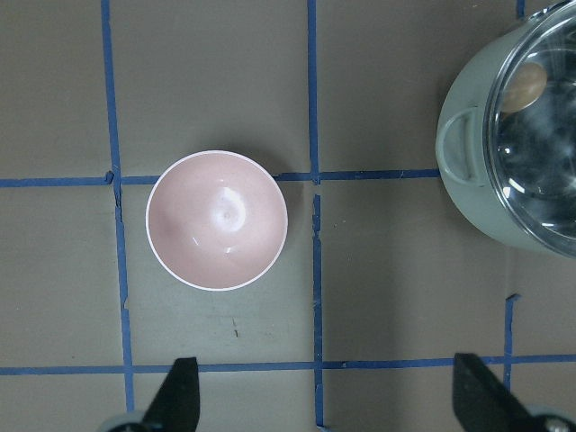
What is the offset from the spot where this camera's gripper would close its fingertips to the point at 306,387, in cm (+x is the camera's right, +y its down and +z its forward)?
(0.8, 15.8, 37.0)

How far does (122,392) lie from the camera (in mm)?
529

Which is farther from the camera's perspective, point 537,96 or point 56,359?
point 56,359

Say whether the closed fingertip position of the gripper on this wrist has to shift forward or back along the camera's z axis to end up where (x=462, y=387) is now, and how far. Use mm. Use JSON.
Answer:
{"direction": "back", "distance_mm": 22}

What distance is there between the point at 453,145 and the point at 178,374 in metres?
0.348

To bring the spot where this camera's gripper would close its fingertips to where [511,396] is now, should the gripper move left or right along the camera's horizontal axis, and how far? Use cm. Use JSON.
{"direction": "right", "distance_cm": 4.9}

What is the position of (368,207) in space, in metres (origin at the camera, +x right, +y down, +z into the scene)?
(0.095, -0.012, 0.507)

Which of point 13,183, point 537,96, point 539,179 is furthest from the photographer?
point 13,183

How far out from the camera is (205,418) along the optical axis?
0.534 m

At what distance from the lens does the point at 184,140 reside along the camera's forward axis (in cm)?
49.7

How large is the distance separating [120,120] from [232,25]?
172 mm

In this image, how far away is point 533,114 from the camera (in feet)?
1.503

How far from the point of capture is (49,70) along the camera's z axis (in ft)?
1.595

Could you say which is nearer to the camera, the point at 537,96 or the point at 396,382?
the point at 537,96

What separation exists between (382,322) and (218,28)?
0.405 m

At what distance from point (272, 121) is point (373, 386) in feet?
1.165

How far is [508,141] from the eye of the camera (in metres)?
0.461

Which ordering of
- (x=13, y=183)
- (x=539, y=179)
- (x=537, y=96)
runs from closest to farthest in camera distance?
(x=537, y=96) < (x=539, y=179) < (x=13, y=183)

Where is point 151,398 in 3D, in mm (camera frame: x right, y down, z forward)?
(-176, 230, 530)

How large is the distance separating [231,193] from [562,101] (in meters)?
0.384

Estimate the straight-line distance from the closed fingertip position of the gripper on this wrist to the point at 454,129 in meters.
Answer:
0.310

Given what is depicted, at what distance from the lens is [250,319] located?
0.521 metres

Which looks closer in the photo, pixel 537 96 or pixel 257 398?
pixel 537 96

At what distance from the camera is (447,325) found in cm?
52.3

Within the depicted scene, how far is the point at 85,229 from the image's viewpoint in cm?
50.7

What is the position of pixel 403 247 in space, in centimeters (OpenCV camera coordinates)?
(13.9, 3.6, 51.2)

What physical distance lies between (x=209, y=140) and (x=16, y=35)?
0.252 m
